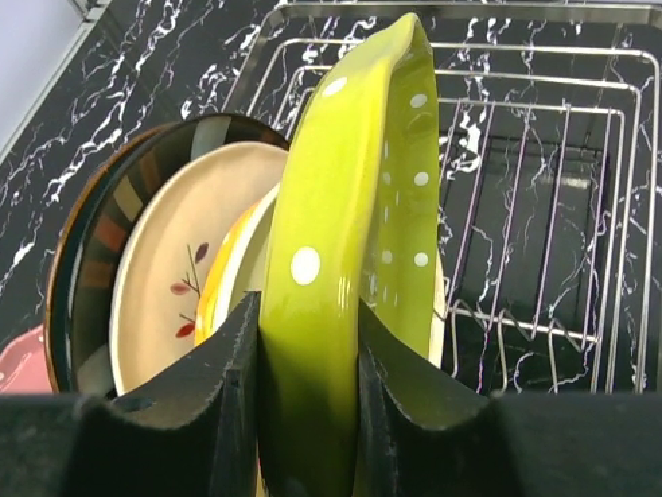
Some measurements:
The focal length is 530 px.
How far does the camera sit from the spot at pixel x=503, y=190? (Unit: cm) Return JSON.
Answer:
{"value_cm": 44.6}
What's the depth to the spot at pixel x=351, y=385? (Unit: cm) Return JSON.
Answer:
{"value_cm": 10.6}
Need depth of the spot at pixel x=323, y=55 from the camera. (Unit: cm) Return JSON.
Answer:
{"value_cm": 56.4}
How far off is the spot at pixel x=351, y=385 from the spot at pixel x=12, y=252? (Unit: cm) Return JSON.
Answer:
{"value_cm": 55.7}
